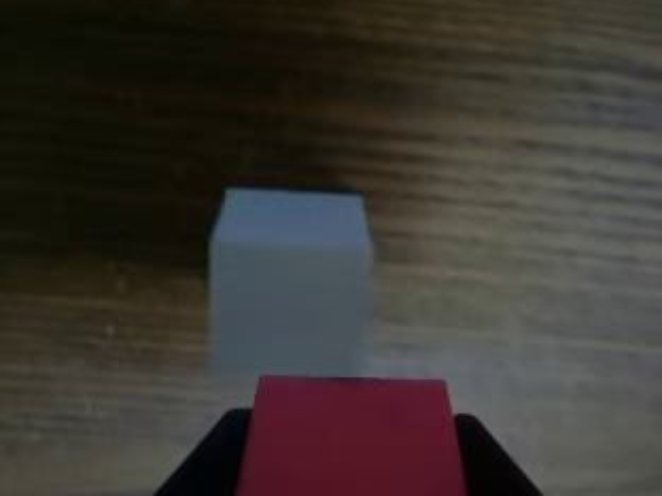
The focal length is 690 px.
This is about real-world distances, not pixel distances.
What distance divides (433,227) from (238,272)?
0.04 metres

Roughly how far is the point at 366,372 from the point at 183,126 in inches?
2.49

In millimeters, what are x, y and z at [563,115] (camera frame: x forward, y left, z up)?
(129, -44, 25)

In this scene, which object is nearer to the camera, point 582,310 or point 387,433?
point 387,433

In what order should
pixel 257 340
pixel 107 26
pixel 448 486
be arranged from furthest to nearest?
1. pixel 257 340
2. pixel 107 26
3. pixel 448 486

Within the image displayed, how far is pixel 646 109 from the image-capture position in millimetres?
129

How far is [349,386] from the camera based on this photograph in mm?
91

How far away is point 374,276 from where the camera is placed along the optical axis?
0.14 m

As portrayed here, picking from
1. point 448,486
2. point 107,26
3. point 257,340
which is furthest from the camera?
point 257,340

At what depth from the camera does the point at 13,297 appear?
137 mm

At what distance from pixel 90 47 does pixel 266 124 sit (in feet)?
0.11

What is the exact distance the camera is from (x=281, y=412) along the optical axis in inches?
3.43

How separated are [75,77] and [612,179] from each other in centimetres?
10.3

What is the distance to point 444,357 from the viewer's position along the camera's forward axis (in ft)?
0.48

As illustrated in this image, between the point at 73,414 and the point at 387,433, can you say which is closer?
the point at 387,433

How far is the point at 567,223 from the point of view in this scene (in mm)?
137

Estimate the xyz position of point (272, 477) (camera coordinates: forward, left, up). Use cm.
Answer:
(7.8, 0.6, -2.6)

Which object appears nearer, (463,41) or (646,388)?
(463,41)

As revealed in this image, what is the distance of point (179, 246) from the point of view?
13.5 cm

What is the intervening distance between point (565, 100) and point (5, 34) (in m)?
0.10

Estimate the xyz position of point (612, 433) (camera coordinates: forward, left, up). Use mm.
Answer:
(157, -63, -42)

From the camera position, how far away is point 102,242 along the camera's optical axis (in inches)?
5.26
